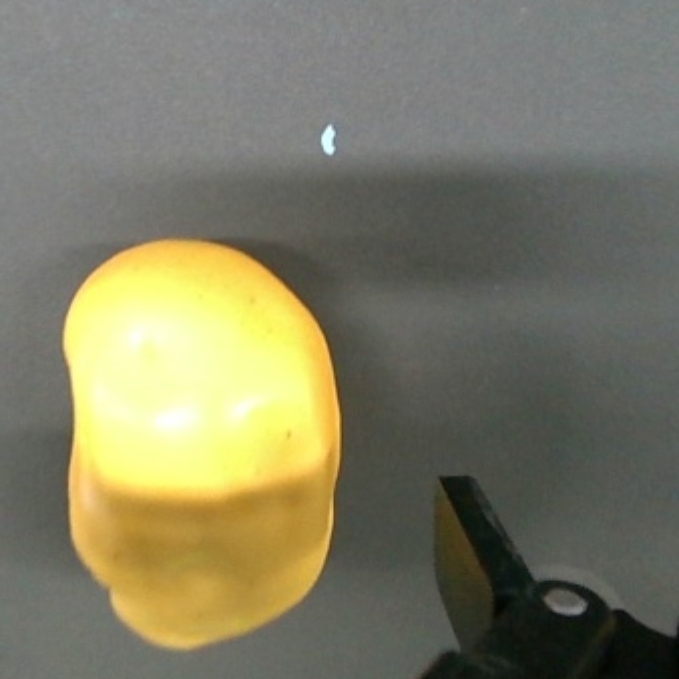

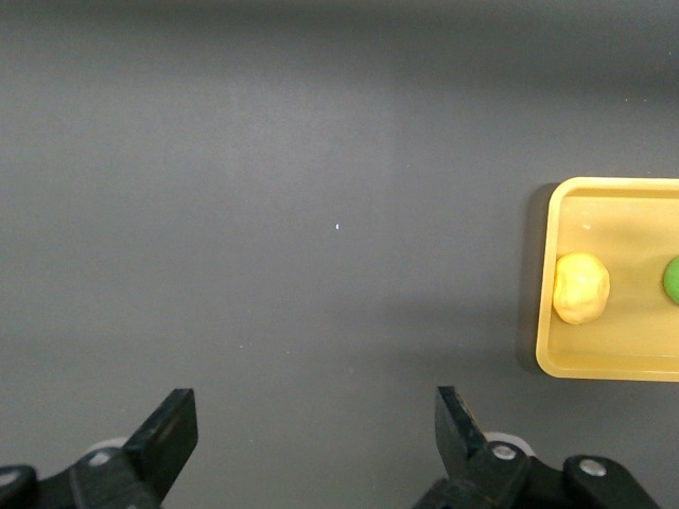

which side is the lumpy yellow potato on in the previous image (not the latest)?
Left.
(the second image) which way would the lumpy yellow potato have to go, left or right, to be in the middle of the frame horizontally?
Left.
